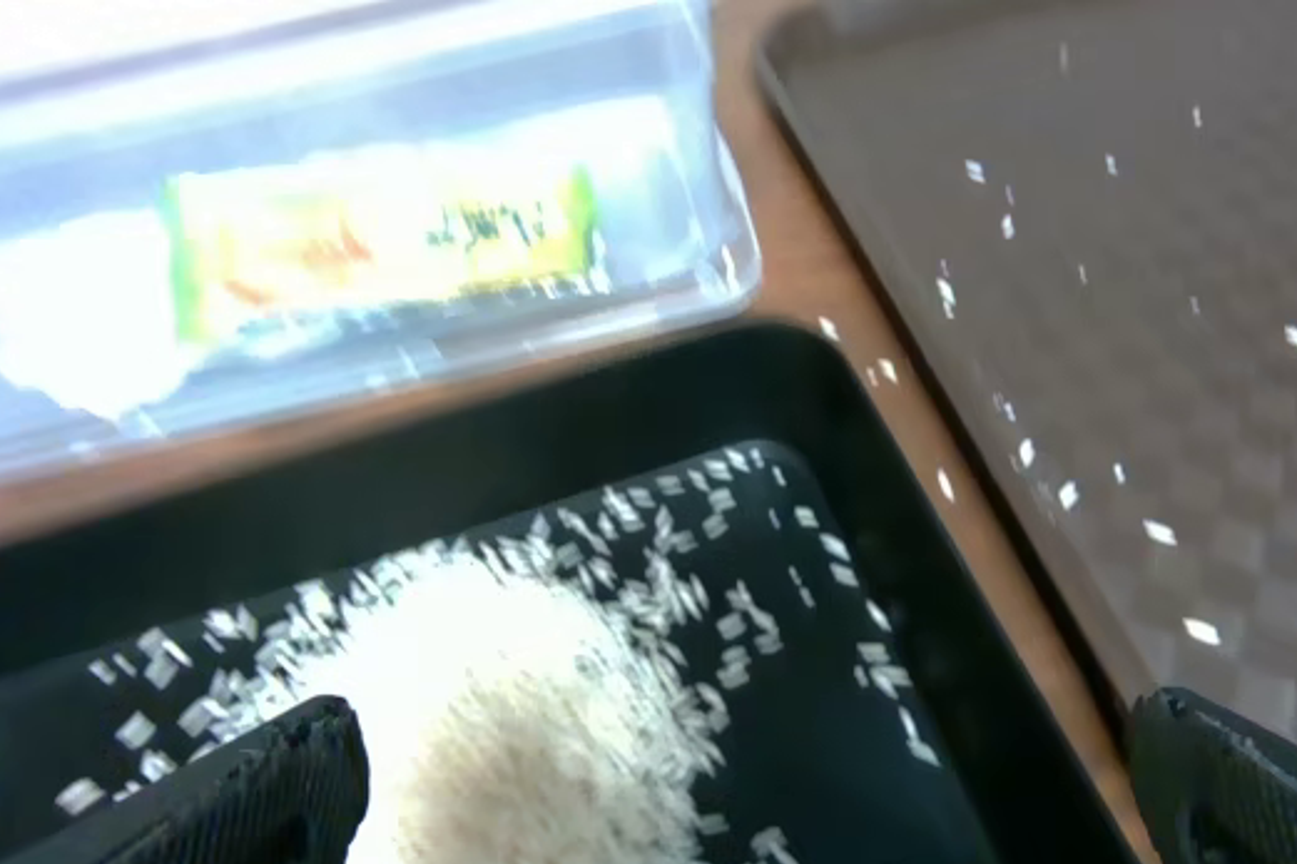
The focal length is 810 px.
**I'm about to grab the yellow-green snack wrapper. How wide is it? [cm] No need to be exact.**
~5 centimeters

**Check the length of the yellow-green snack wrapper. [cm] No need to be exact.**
~13 centimeters

